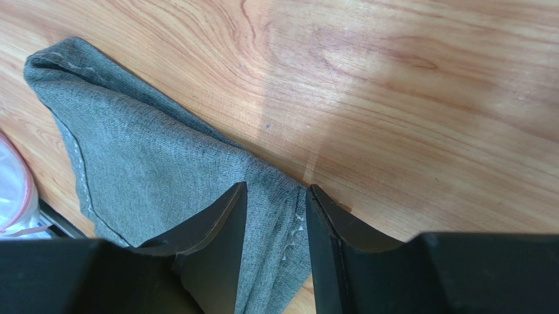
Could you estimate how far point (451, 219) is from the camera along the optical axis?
12.5 cm

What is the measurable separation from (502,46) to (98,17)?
0.23m

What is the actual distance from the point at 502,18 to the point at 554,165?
0.178 feet

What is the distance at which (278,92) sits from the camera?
0.14 m

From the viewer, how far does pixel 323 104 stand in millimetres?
133

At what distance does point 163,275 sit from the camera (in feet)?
0.16

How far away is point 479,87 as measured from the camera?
0.325ft

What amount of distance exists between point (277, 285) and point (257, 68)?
0.509 ft

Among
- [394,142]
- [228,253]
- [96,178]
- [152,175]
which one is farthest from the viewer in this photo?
[96,178]

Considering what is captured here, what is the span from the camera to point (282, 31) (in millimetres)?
128

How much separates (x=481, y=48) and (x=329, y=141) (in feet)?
0.23

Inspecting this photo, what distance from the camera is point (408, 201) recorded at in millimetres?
132

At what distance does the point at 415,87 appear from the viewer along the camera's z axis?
10.9 cm

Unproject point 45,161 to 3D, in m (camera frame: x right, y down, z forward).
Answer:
(-0.311, 0.007, 0.375)

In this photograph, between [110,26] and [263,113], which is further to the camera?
[110,26]

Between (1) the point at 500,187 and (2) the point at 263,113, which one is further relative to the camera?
(2) the point at 263,113

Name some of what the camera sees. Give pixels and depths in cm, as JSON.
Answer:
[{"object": "cloth", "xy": [150, 164], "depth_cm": 22.0}]

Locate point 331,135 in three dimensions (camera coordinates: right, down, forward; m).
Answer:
(0.027, -0.010, 0.138)
